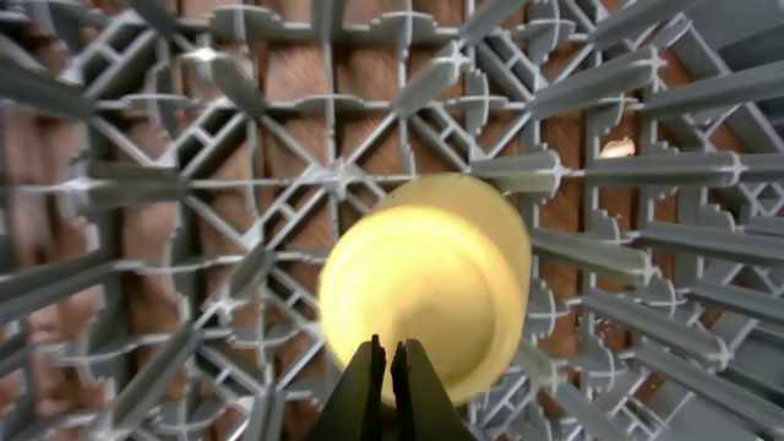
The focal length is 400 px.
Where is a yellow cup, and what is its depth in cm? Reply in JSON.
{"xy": [425, 276], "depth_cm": 10.7}
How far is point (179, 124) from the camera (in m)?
0.187
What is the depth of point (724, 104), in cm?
18.6
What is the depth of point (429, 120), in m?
0.212
